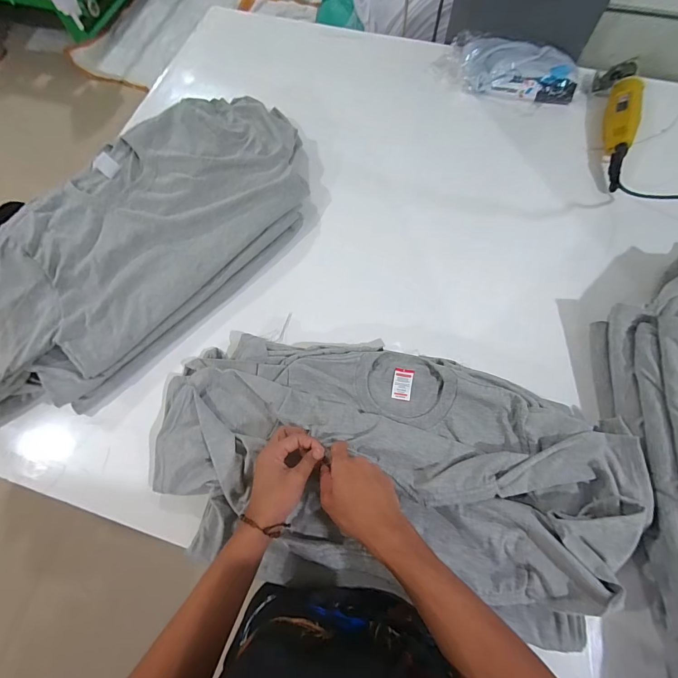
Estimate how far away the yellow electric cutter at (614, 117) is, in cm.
78.7
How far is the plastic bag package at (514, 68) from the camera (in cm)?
85.3
